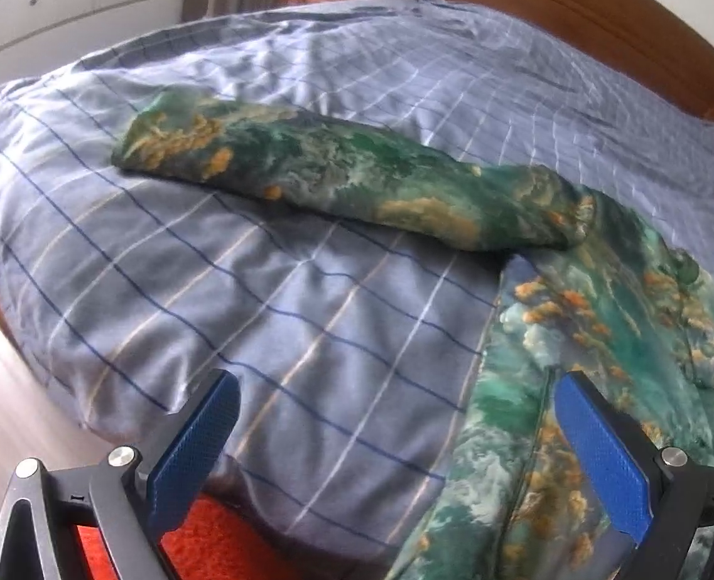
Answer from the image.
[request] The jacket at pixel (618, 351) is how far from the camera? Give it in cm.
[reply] 25.8 cm
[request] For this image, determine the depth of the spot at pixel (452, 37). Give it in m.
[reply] 0.875 m
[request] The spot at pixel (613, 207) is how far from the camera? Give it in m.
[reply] 0.404 m
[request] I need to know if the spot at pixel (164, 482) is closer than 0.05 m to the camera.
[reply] no
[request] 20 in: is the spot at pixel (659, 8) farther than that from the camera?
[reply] yes
